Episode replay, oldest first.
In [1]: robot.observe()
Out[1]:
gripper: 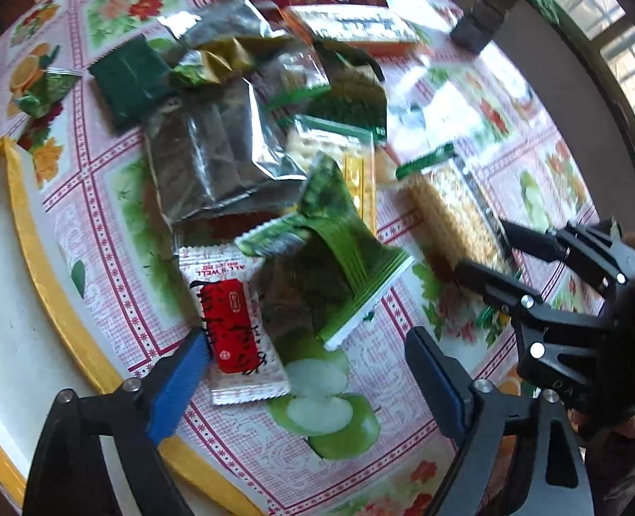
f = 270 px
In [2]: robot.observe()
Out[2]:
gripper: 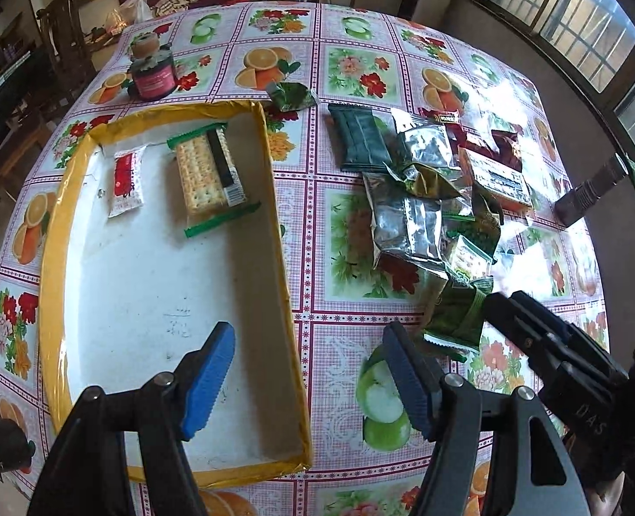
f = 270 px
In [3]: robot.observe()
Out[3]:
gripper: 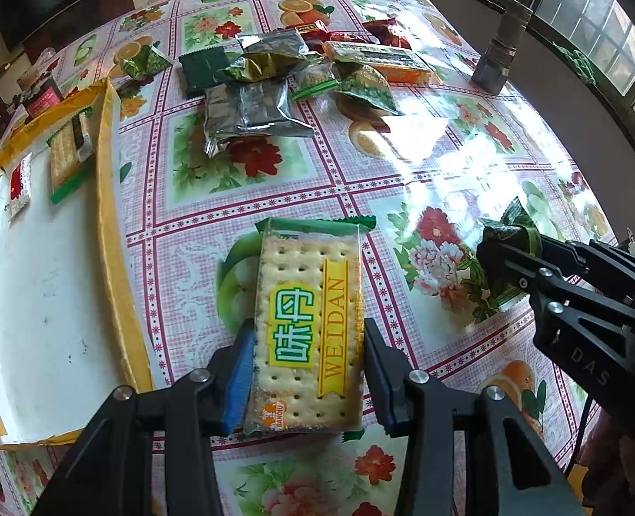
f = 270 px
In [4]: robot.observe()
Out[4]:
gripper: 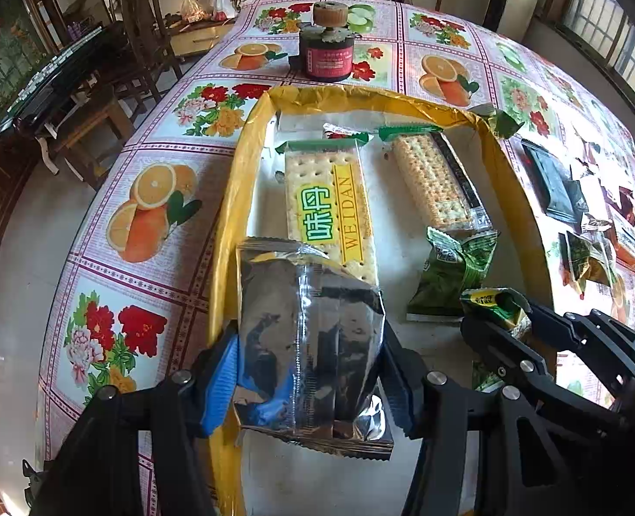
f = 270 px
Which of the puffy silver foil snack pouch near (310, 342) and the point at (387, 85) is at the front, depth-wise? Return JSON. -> {"estimate": "puffy silver foil snack pouch near (310, 342)"}
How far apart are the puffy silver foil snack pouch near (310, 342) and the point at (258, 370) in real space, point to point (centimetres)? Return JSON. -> {"estimate_cm": 2.3}
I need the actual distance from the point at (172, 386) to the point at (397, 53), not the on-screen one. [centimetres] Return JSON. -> {"estimate_cm": 37.3}
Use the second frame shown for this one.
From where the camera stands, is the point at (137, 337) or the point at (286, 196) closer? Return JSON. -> {"estimate": "point at (137, 337)"}
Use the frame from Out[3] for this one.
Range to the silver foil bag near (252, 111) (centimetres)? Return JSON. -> {"estimate_cm": 14.3}
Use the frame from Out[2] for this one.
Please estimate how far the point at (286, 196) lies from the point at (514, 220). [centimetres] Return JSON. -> {"estimate_cm": 26.3}
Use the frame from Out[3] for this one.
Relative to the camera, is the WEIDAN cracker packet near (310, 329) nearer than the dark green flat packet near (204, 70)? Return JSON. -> {"estimate": true}
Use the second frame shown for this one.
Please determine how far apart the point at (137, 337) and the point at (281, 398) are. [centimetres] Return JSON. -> {"estimate_cm": 11.3}
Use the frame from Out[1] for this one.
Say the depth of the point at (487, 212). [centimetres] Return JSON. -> {"estimate_cm": 14.1}
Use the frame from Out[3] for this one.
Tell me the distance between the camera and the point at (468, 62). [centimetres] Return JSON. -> {"estimate_cm": 27.5}
